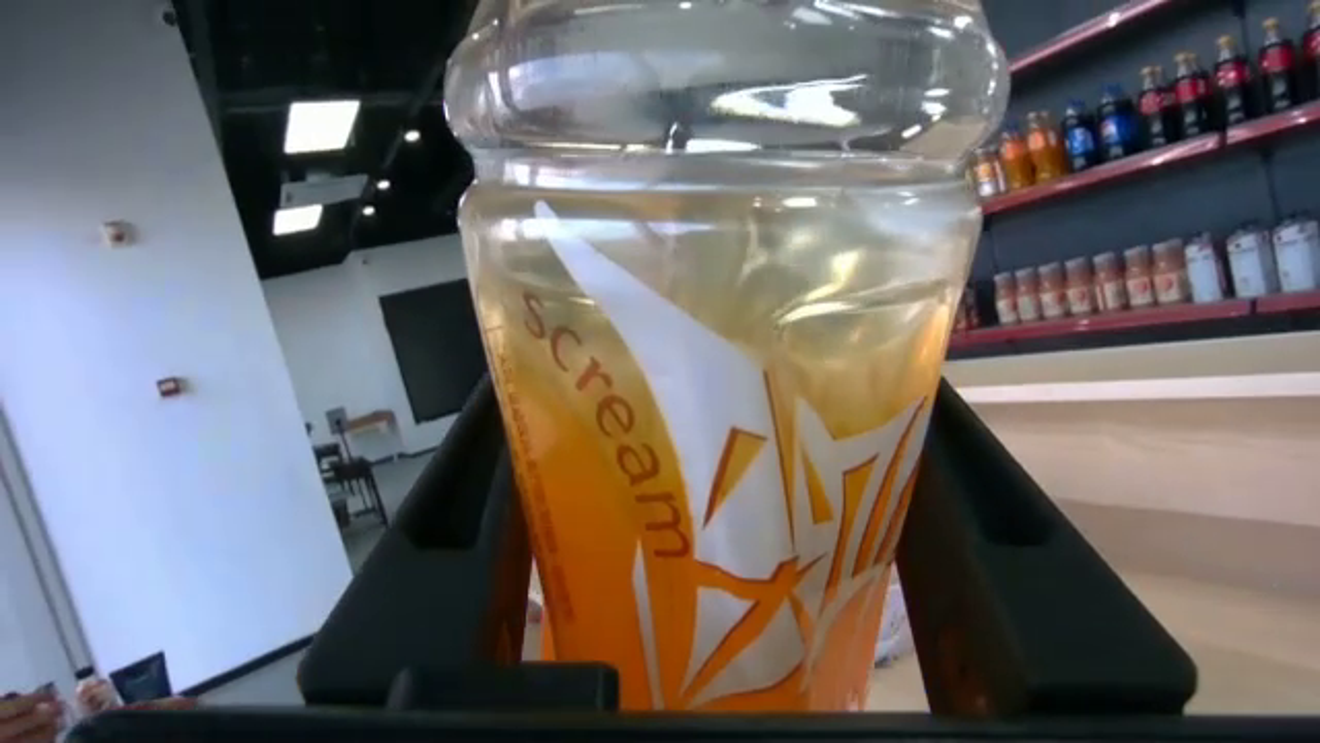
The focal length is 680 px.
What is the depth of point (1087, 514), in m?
0.759
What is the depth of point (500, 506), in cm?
8.6
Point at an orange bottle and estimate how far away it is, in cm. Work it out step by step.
Pixel: (1015, 155)
Edges: (1009, 126), (1021, 187)
Size in pixels = √((1021 − 1009)² + (187 − 126)²) = 62 px
True size ≈ 19.8 cm
Distance = focal length × true size / size in pixels = 680 × 19.8 / 62 = 217.2 cm
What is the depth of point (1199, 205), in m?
1.904
